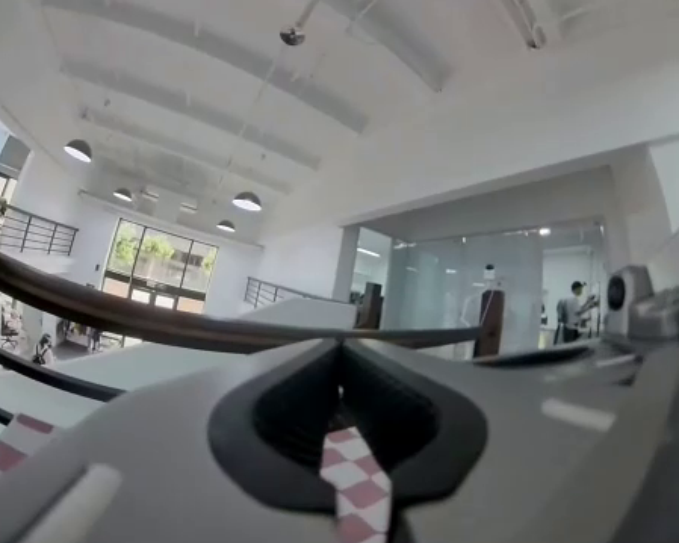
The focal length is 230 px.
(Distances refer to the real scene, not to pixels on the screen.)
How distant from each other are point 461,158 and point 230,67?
298.6 cm

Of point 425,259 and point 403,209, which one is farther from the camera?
point 425,259

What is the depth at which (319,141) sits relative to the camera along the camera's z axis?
338.2cm

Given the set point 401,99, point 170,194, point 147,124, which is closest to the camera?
point 401,99

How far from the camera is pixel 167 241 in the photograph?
179.00 inches

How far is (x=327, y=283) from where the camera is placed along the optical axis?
362.9cm

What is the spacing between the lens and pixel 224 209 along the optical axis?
5032 mm

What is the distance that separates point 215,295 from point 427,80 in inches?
216.30

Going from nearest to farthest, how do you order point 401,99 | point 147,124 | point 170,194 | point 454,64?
point 454,64, point 401,99, point 147,124, point 170,194

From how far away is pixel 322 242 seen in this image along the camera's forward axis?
3.789 metres

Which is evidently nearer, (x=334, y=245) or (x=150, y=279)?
(x=334, y=245)

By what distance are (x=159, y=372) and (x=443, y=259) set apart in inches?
164.92

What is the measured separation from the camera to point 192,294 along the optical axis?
4.861 meters

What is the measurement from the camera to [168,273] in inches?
181.22

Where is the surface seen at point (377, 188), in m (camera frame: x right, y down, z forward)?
(0.481, -1.028, 2.700)

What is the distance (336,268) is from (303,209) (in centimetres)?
143.3

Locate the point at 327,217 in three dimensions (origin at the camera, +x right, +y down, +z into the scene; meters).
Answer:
(-0.190, -0.857, 3.529)

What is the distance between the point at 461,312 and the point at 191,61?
5.498 m

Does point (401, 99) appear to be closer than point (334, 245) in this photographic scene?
Yes

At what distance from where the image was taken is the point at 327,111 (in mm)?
2645

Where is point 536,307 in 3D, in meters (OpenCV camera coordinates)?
(2.845, 0.641, 2.807)

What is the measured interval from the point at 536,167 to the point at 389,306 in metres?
3.316

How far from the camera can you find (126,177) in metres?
3.743
